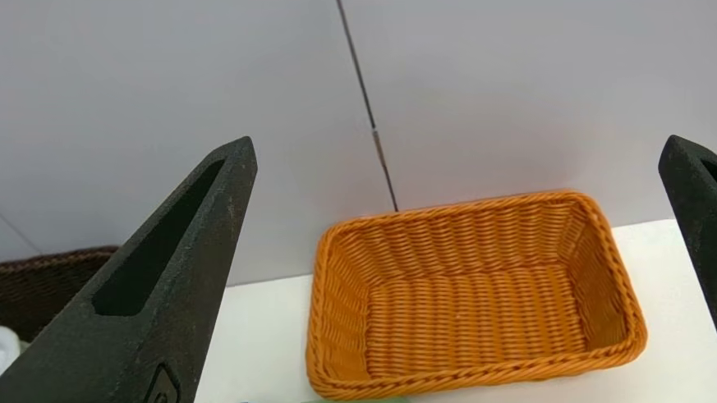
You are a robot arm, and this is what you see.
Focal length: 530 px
What length does the orange basket @ (473, 295) have? Roughly is fine. Reply in plain English.
End to end, the orange basket @ (473, 295) spans about 30 centimetres.

How far is the dark basket @ (13, 295) from me, looking through this camera? Roughly is fine. Reply in plain English.
The dark basket @ (13, 295) is at a depth of 61 centimetres.

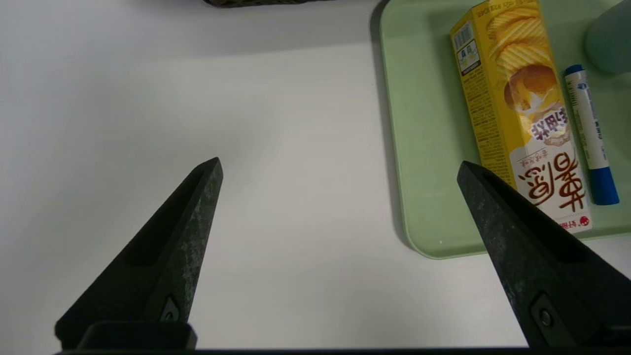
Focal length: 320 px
What length does the blue cap @ (601, 179) have? Roughly is fine. Reply in plain English.
End to end, the blue cap @ (601, 179) spans about 4 centimetres.

How far is the pale green tray from me, looking through this camera? Roughly is fine. Reply in plain English.
The pale green tray is at a depth of 32 centimetres.

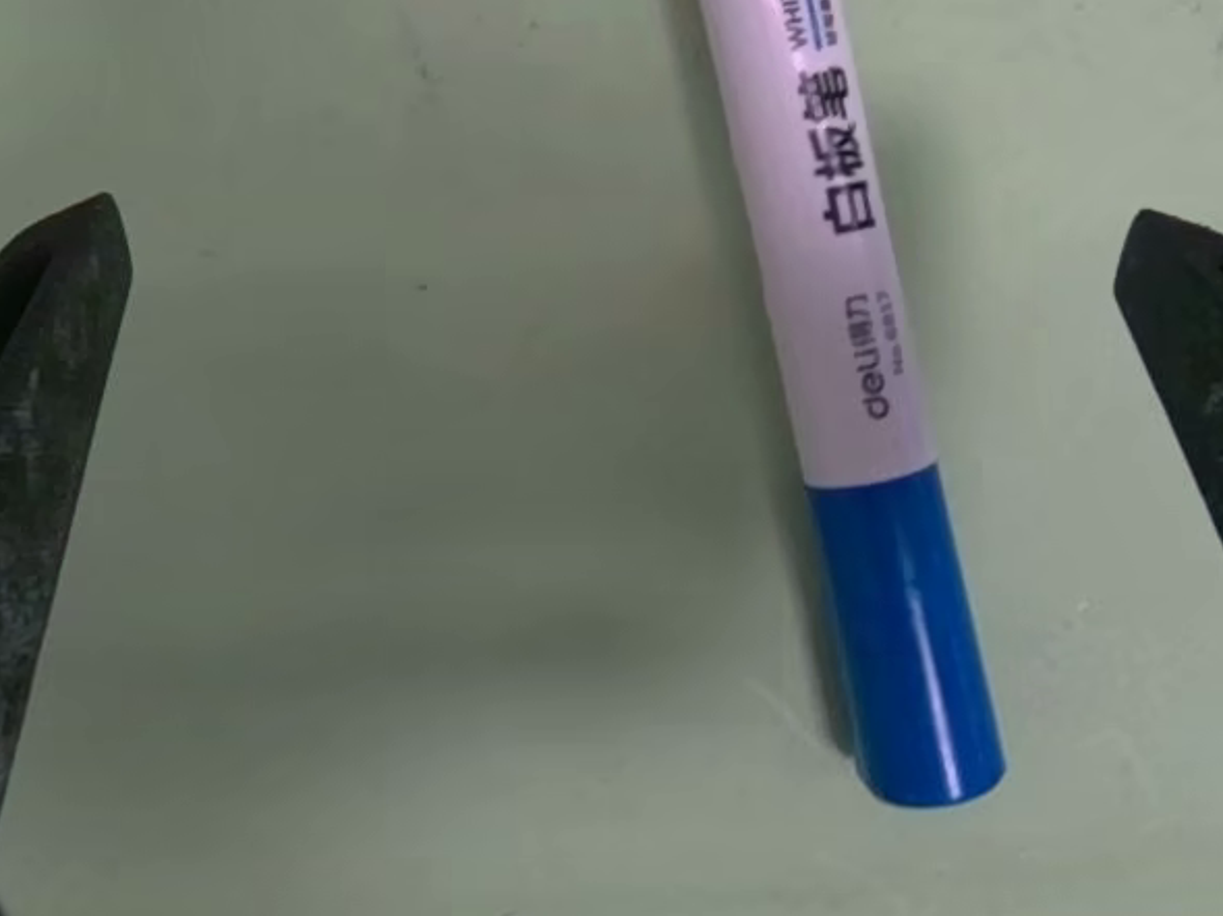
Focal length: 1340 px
How far is the blue cap @ (892, 564) from me, looking through this camera? Roughly is fine. Reply in plain English.
The blue cap @ (892, 564) is at a depth of 15 centimetres.

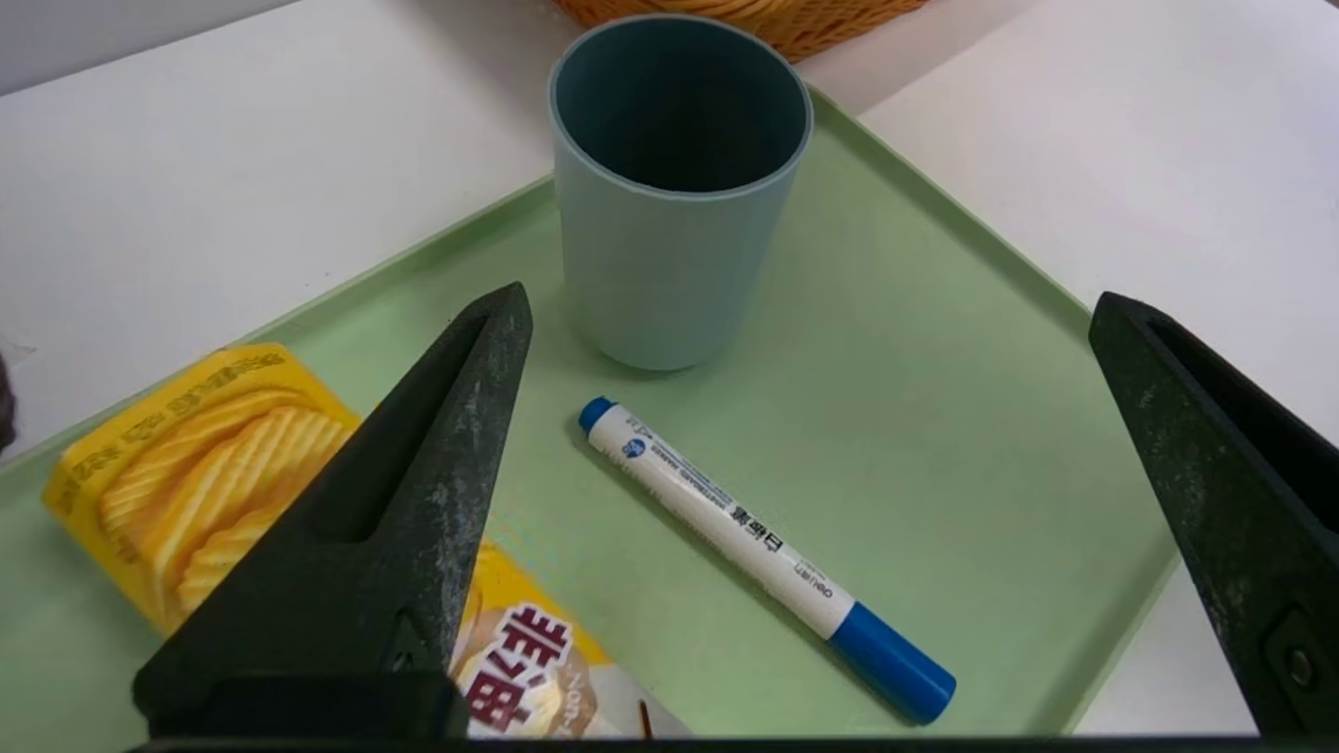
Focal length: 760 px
How far is the blue cup from me, looking through this camera? Roughly is fine. Reply in plain English.
The blue cup is at a depth of 24 centimetres.

